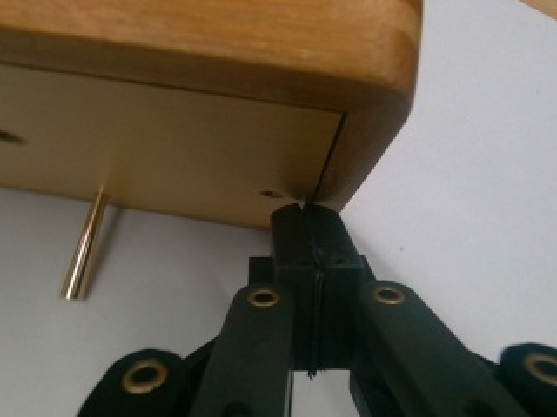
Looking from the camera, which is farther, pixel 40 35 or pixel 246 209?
pixel 246 209

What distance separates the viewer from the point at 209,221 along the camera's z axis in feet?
0.538

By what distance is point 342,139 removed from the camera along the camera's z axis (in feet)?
0.220

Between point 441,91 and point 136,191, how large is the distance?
19.1 centimetres

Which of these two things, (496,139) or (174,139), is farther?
(496,139)

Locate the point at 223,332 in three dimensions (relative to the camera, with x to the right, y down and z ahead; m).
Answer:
(-0.009, 0.020, 0.061)

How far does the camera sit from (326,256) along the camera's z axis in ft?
0.258

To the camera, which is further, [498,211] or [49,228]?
[498,211]

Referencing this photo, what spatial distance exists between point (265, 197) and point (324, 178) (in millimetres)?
22

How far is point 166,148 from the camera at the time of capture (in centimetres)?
7.9

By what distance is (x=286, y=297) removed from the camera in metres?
0.069

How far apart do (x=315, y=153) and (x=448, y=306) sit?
108 mm

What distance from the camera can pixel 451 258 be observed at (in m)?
0.162

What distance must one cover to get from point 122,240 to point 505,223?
0.559 feet

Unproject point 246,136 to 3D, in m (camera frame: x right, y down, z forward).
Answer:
(-0.006, -0.013, 0.070)

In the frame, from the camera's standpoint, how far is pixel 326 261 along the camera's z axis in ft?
0.252

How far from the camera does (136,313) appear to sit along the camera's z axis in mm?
138

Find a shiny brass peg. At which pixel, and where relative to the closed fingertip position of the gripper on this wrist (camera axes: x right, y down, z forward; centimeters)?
(82, 249), offset (-8.3, 1.0, 3.3)
